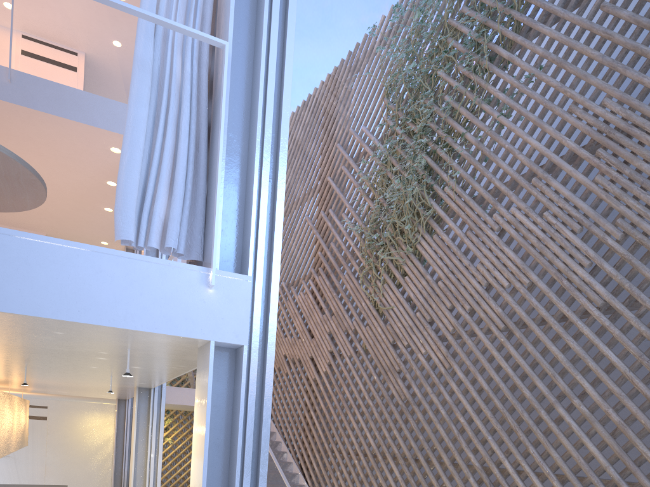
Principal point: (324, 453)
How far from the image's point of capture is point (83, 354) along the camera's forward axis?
164 cm

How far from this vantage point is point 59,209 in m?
3.84

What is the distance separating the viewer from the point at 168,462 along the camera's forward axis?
22.4 ft

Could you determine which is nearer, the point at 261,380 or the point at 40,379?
the point at 261,380

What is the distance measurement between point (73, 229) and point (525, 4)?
136 inches

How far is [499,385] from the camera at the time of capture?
2.73 m

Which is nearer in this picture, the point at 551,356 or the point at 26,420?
the point at 551,356

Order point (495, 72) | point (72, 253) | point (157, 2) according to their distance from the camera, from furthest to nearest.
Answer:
point (495, 72), point (157, 2), point (72, 253)

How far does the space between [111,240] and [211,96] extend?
3.54 meters

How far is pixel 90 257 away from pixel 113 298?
0.09m

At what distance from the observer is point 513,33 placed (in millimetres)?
2745

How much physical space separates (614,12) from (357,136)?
6.70ft

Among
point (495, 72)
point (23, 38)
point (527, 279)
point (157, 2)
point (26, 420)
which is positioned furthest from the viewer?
point (26, 420)

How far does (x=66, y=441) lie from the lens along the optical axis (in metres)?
6.16

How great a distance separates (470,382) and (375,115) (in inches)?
93.1

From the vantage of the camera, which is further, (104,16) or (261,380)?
(104,16)

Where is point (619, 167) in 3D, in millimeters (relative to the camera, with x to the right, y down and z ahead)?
(1256, -1221, 2230)

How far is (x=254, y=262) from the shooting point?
49.4 inches

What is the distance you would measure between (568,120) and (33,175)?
7.62ft

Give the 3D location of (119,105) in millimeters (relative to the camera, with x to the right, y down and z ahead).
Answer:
(-1093, -1846, 2770)

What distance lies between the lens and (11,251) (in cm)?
104

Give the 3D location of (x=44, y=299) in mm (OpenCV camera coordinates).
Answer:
(-573, -314, 1065)

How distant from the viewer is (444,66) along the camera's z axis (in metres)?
3.28
